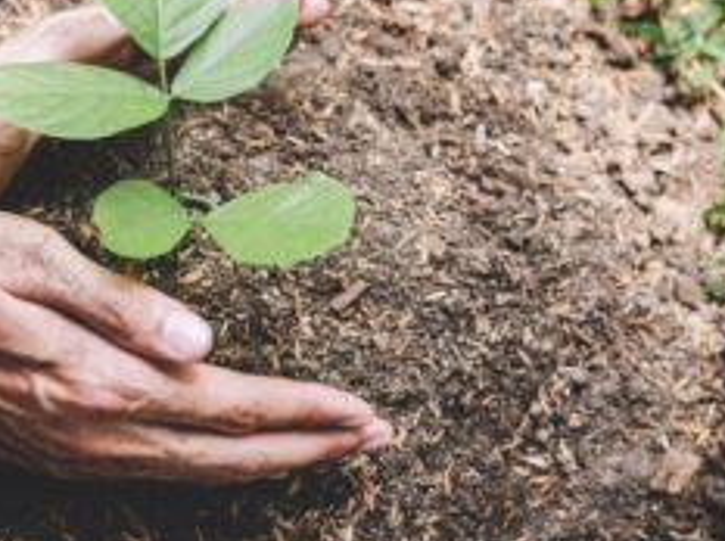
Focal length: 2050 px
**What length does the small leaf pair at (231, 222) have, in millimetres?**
92 millimetres

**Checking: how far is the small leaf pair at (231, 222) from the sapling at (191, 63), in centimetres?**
7 centimetres

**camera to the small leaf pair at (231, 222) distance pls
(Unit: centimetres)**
74 centimetres

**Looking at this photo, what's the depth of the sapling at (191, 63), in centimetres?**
77 centimetres

